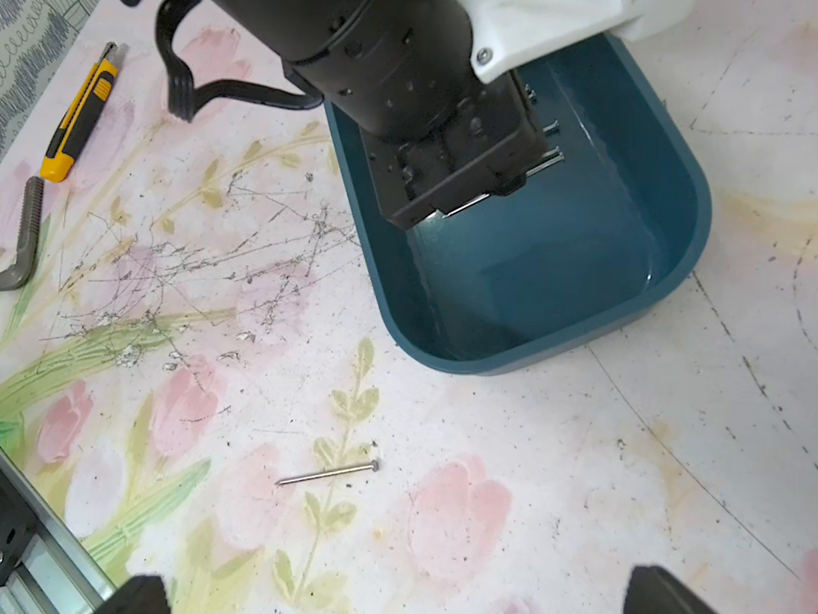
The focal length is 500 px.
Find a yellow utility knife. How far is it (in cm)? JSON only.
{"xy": [66, 145], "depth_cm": 52.4}
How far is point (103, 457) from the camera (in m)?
0.400
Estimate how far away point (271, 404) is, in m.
0.356
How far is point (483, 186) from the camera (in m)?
0.199
